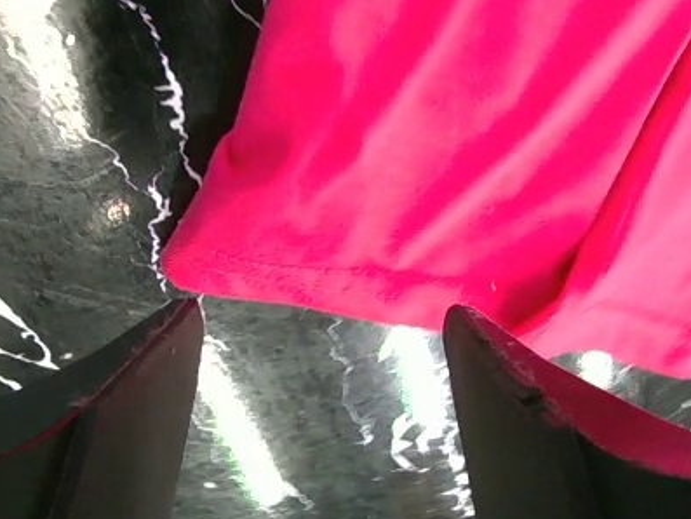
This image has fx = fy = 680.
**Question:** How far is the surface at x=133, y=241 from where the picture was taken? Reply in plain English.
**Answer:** The distance from the camera to the surface at x=133, y=241 is 19.2 centimeters.

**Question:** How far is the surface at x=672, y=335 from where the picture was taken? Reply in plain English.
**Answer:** The distance from the camera to the surface at x=672, y=335 is 25.5 centimeters.

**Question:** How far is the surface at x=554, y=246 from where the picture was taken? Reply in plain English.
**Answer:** The distance from the camera to the surface at x=554, y=246 is 21.8 centimeters.

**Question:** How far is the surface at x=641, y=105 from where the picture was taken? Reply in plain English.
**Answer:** The distance from the camera to the surface at x=641, y=105 is 19.5 centimeters.

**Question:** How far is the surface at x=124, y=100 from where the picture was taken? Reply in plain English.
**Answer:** The distance from the camera to the surface at x=124, y=100 is 16.8 centimeters.

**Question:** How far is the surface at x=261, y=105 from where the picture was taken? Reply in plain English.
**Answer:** The distance from the camera to the surface at x=261, y=105 is 17.1 centimeters.

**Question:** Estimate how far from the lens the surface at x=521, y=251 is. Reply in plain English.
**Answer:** The distance from the camera to the surface at x=521, y=251 is 21.7 centimeters.

